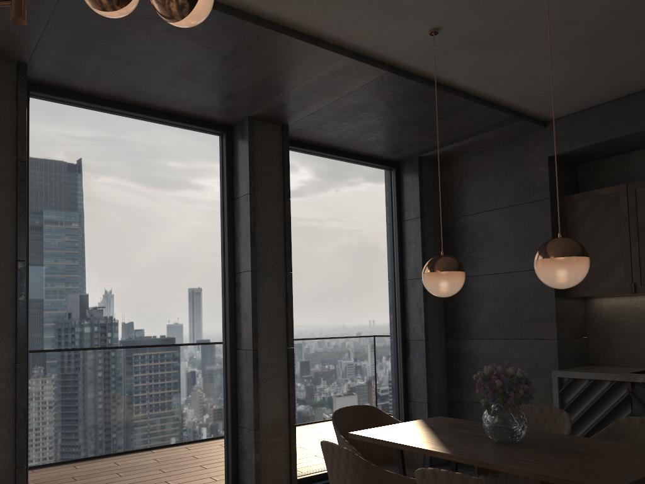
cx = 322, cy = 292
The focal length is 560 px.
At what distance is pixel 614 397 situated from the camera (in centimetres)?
420

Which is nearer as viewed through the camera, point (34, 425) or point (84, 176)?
point (34, 425)

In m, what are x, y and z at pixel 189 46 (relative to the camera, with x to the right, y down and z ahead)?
(-0.77, -1.43, 3.22)

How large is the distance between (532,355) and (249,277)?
8.32 feet

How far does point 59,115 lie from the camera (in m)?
3.75

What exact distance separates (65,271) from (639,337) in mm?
4447

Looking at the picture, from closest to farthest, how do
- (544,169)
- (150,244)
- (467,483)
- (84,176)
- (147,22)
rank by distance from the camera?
(467,483), (147,22), (84,176), (150,244), (544,169)

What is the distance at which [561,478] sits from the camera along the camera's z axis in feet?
6.98

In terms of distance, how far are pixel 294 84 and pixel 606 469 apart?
293 centimetres

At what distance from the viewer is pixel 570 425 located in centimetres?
327

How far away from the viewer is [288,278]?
444cm

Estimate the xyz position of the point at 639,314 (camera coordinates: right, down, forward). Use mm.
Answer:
(2614, 174, 4594)

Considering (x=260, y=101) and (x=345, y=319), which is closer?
(x=260, y=101)

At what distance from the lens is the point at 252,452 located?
13.7 ft

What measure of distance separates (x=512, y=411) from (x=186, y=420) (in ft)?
8.05

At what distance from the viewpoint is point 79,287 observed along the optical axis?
3754mm

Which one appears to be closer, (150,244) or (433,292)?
(433,292)

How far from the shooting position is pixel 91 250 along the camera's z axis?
12.5 ft

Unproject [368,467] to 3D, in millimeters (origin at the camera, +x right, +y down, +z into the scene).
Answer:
(199, 747, 2386)

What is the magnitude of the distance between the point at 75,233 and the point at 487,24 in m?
2.90

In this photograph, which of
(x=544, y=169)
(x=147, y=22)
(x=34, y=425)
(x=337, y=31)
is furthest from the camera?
(x=544, y=169)

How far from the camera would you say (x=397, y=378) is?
5.52 m

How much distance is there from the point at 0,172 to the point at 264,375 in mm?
2215
